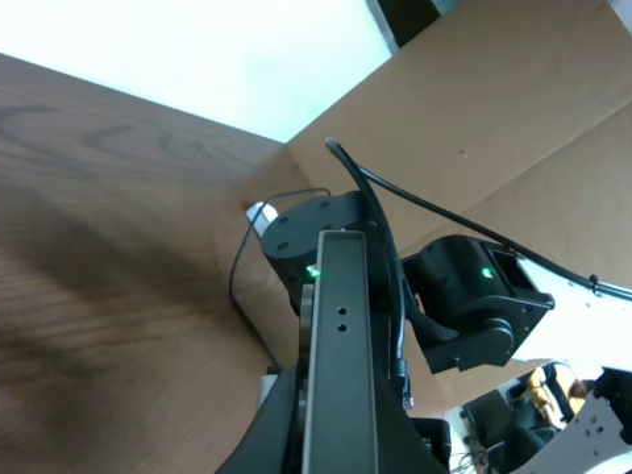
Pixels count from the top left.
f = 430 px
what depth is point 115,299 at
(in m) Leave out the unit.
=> 0.409
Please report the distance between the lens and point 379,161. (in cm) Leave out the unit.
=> 108.3
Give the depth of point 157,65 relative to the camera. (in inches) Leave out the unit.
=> 25.1
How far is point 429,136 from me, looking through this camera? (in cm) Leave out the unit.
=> 103.3
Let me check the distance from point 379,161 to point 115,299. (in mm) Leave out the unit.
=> 800
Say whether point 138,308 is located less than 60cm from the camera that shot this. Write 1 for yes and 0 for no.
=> 1
